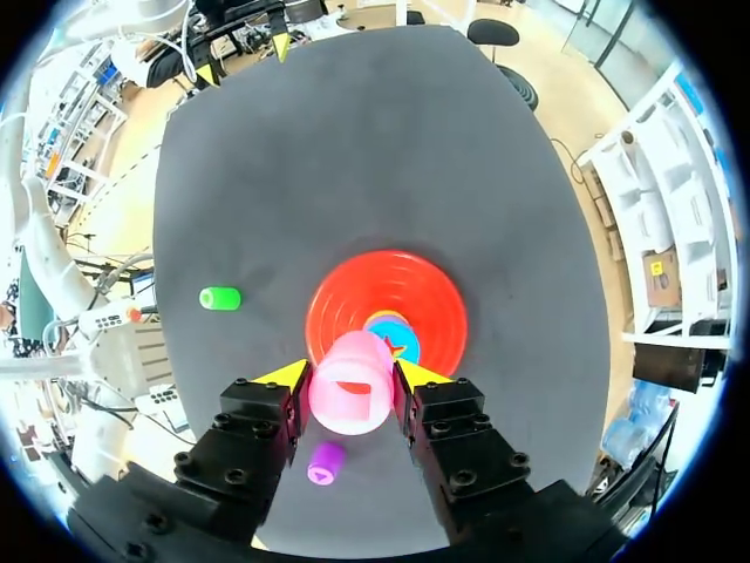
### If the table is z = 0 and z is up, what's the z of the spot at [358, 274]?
0.8 inches.

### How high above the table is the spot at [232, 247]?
0.0 inches.

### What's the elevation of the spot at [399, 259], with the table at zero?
0.7 inches.

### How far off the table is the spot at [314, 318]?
0.8 inches.

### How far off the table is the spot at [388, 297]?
0.8 inches.

